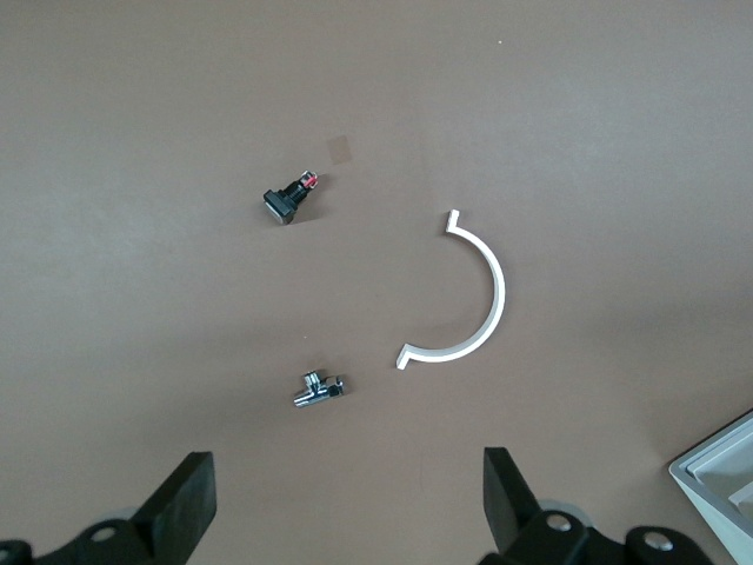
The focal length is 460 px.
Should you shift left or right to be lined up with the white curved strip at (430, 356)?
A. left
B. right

B

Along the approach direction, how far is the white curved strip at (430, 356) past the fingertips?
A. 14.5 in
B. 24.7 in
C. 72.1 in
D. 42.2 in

A

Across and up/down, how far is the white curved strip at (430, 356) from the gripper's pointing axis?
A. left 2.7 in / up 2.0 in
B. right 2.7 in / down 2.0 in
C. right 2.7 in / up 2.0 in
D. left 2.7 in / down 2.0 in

B

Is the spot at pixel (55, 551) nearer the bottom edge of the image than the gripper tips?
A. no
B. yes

B

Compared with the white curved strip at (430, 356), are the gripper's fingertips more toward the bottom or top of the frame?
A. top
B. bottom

B

